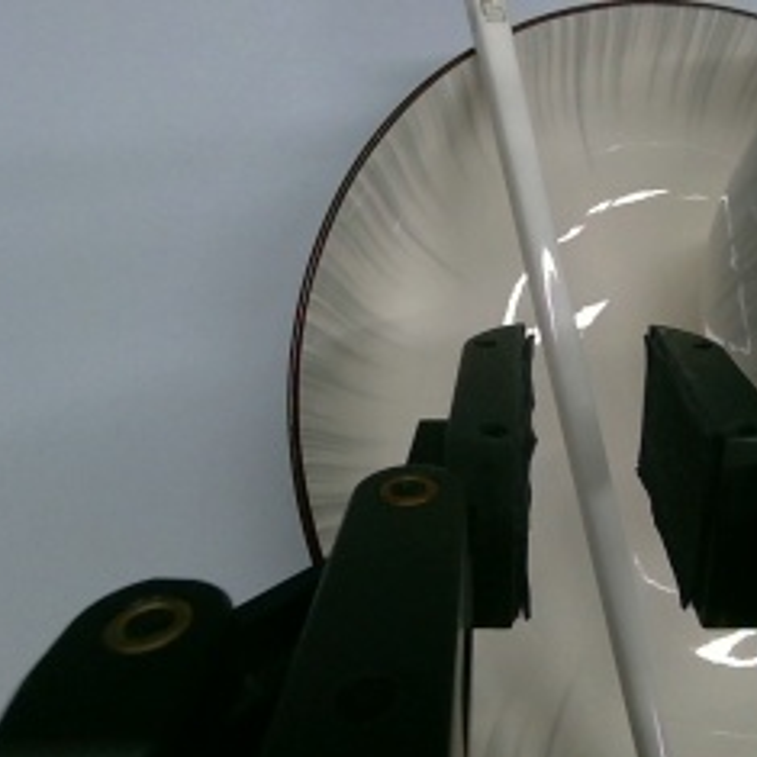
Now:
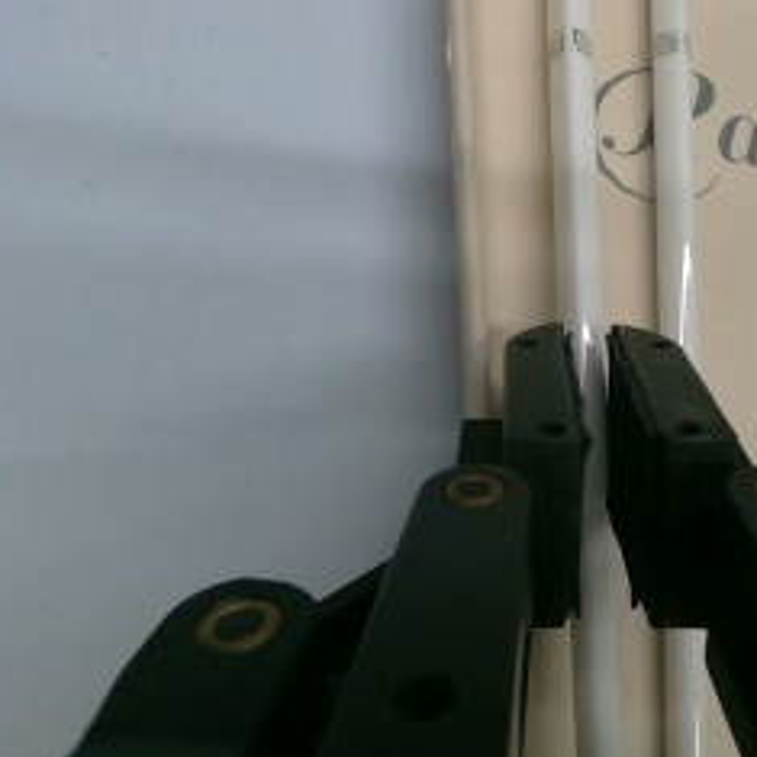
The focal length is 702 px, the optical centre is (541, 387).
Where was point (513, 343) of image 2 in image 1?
on the gripper
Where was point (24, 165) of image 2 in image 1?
out of view
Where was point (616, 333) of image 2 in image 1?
on the gripper
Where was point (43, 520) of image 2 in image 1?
out of view
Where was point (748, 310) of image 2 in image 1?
out of view
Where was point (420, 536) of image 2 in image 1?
on the gripper
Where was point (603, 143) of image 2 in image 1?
out of view
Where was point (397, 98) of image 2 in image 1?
out of view
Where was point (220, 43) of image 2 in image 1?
out of view
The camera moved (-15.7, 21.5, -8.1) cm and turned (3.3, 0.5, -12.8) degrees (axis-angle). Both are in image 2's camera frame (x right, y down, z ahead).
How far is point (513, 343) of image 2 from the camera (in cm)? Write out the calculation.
Same point in image 1: it moves with the camera, so can't triangulate
Depth by eye ≈ 9.9 cm
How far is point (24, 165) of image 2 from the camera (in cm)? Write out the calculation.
Same point in image 1: out of view, so can't triangulate
Depth by eye ≈ 9.6 cm
